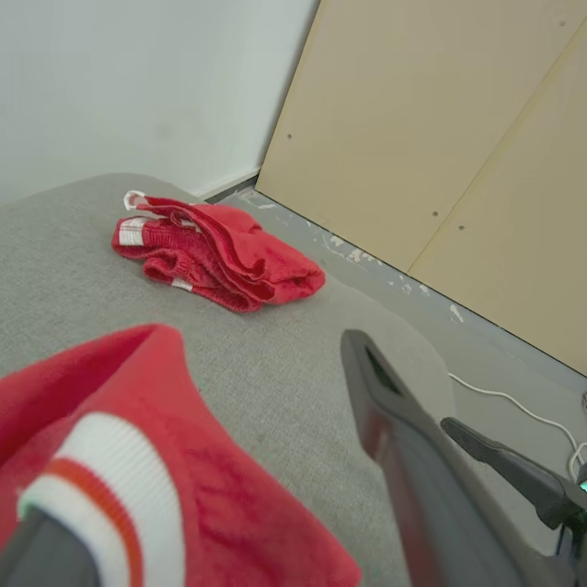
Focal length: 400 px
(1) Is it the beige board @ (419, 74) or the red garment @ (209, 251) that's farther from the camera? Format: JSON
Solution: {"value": "beige board"}
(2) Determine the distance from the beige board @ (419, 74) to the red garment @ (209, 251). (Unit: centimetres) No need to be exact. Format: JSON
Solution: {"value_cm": 101}
